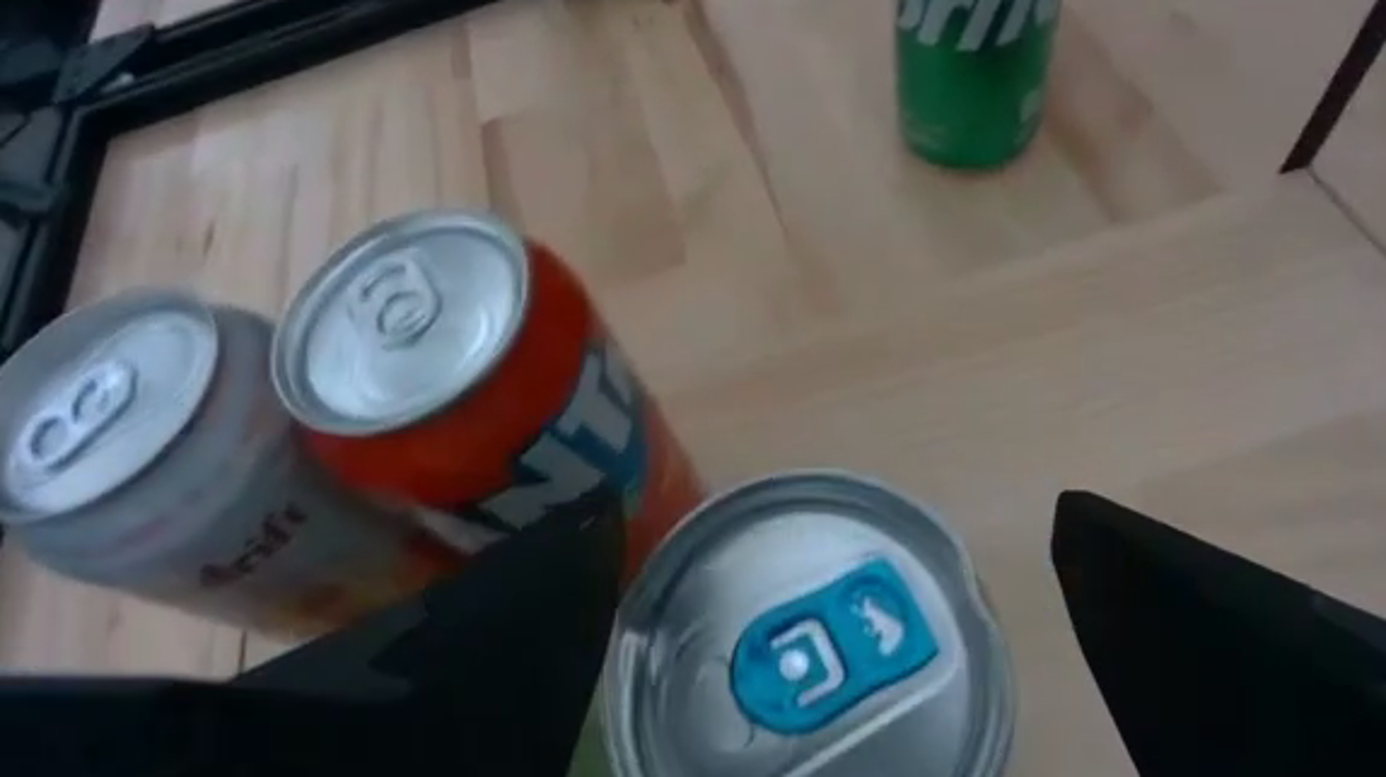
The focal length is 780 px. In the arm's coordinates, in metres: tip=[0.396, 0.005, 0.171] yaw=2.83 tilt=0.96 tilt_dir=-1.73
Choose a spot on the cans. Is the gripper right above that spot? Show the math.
Cans: at (810, 652)
Where the gripper would land: (850, 529)
Error right in the image ~ -0.006 m
Error up in the image ~ -0.018 m
Image right, in the arm's axes = (cos(yaw), sin(yaw)) = (cos(2.83), sin(2.83)) = (-0.952, 0.307)
Image up, in the arm's axes = (-sin(yaw), cos(yaw)) = (-0.307, -0.952)
Move = error right * image right + error up * image up = -0.006 * (-0.952, 0.307) + (-0.018) * (-0.307, -0.952) = (0.011, 0.015) m
New position = tip + move = (0.396, 0.005) + (0.011, 0.015) = (0.407, 0.020) m
Length of the move = sqrt(0.011**2 + 0.015**2) = 0.019 m
Lined up (within 0.02 m)? 0.019 < 0.02, so yes
